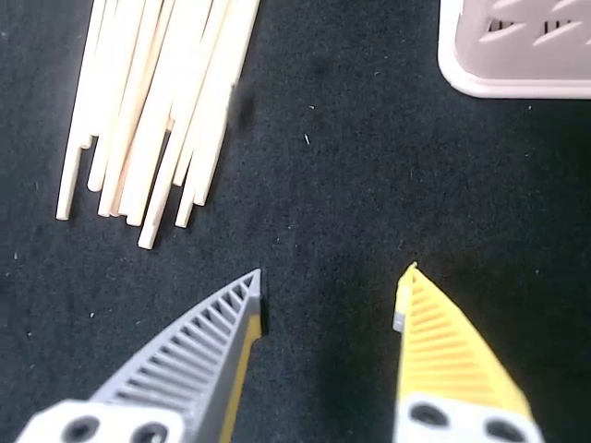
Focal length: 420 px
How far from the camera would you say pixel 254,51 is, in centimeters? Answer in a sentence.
Pixel 254,51 has a depth from the camera of 19.1 cm.
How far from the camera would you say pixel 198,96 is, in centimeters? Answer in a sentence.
Pixel 198,96 has a depth from the camera of 18.5 cm.
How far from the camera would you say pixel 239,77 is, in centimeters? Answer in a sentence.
Pixel 239,77 has a depth from the camera of 18.8 cm.
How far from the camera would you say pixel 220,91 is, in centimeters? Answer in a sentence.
Pixel 220,91 has a depth from the camera of 18.5 cm.
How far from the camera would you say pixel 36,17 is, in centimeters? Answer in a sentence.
Pixel 36,17 has a depth from the camera of 22.5 cm.
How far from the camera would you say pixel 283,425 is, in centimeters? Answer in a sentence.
Pixel 283,425 has a depth from the camera of 14.6 cm.
